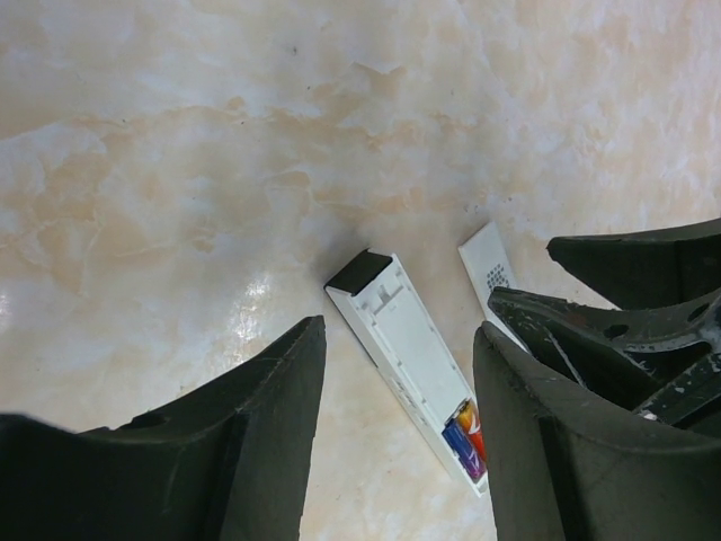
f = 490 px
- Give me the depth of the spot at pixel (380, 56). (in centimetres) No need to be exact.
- About 22 centimetres
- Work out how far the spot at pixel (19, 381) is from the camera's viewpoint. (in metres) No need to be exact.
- About 0.16 metres
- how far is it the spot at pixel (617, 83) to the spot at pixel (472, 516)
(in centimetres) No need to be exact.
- About 30 centimetres
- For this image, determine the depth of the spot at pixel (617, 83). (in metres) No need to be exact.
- About 0.32 metres
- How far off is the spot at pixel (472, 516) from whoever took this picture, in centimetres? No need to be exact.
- About 29 centimetres
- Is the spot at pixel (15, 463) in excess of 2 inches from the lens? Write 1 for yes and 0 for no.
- 0
